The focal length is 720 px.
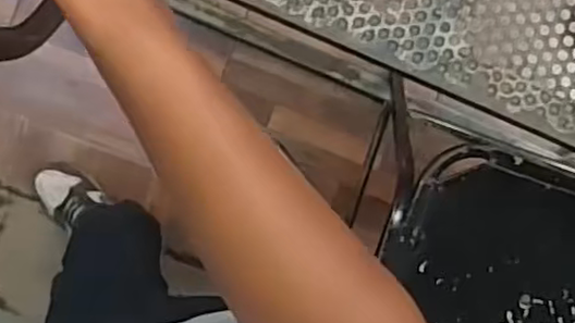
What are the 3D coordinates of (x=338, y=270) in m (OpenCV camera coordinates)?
(0.023, 0.049, 0.333)

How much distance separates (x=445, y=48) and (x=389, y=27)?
0.05 meters

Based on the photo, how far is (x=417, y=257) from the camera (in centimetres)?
91.5

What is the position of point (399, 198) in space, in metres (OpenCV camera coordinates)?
(0.143, 0.047, 0.920)

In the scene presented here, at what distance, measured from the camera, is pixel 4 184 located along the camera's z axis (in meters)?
1.39

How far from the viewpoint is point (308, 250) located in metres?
0.33

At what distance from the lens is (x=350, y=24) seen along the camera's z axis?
0.62m

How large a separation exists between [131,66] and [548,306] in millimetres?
769

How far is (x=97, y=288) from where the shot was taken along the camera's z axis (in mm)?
1225

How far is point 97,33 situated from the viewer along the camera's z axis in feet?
1.03

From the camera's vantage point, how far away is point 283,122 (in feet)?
4.47

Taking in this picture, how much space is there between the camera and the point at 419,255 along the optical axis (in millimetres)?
914

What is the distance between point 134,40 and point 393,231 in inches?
25.62

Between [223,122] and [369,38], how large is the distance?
12.95 inches

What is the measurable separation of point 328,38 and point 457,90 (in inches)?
4.87

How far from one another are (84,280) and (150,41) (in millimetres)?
983

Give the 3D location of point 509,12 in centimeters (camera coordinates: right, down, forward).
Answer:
(19.7, -13.2, 61.8)

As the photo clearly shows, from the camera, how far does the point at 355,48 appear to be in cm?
63.0
